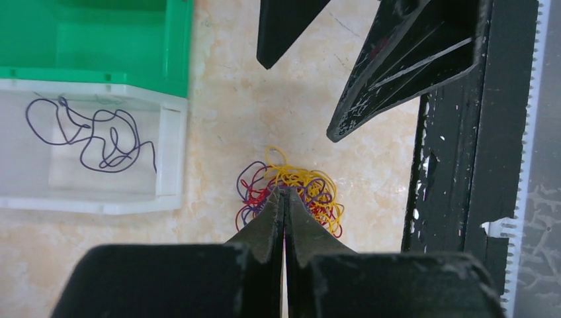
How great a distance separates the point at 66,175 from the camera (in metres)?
0.338

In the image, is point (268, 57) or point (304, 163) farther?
point (304, 163)

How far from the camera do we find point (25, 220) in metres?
0.340

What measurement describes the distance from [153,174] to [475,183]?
1.241ft

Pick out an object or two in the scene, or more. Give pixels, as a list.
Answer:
- cables (304,177)

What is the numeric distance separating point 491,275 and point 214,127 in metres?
0.366

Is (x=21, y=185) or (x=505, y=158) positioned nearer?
(x=21, y=185)

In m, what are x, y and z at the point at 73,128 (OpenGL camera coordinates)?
(-0.255, 0.037, -0.340)

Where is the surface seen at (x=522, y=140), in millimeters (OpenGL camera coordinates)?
(278, 22, -331)

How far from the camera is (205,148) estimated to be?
0.340m

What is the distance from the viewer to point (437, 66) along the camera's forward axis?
0.462 feet

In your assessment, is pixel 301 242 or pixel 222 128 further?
pixel 222 128

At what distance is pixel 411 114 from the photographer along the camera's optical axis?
0.339 m

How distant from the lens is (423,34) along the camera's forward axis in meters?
0.129

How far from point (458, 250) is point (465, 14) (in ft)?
0.989

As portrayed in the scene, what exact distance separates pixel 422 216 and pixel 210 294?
353 millimetres

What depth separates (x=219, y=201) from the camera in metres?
0.339

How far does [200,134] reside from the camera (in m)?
0.340
